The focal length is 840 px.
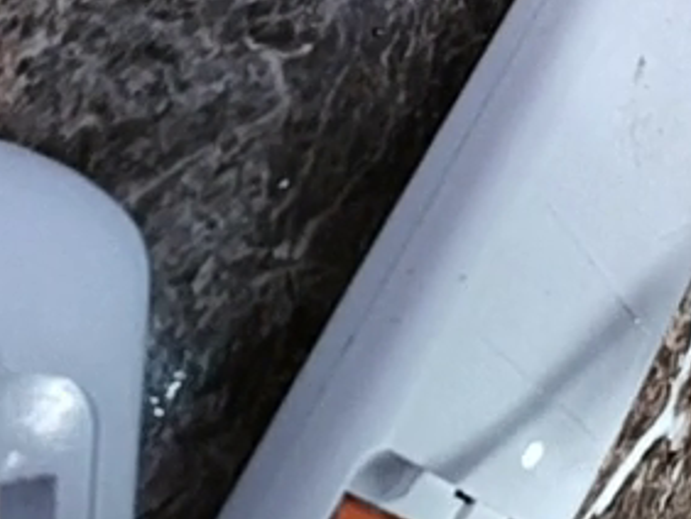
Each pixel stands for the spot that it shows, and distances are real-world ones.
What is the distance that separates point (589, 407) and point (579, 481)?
1.2 cm

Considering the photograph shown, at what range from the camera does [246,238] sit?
93 millimetres

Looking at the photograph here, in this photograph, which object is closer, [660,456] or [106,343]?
[106,343]

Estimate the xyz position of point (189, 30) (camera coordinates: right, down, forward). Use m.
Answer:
(-0.016, -0.023, 0.083)

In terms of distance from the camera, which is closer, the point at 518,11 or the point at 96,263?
the point at 96,263

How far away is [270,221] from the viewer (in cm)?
9.5

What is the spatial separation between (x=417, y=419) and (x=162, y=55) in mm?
48

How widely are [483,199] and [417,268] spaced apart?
0.01m

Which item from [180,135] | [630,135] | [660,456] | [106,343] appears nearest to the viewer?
[106,343]

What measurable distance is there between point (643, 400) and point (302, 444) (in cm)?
9.7

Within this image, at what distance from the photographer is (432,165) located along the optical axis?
3.90 inches

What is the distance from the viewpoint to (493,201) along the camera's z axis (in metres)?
0.09

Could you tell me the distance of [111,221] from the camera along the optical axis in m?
0.07

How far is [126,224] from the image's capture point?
7.1cm

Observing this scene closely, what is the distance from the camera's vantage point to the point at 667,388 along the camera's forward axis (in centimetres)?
16.9

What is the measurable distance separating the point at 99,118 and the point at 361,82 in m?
0.03

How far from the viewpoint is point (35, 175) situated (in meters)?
0.06

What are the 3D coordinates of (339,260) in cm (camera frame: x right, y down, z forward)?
(-0.1, 0.0, 10.2)

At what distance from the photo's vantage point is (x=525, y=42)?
3.86 inches

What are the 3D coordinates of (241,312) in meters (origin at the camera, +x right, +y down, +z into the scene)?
(-0.012, 0.006, 0.094)

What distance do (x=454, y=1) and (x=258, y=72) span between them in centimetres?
3.2

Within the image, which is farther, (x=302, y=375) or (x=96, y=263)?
(x=302, y=375)

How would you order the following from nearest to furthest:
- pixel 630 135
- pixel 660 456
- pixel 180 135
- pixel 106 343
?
pixel 106 343 → pixel 180 135 → pixel 630 135 → pixel 660 456
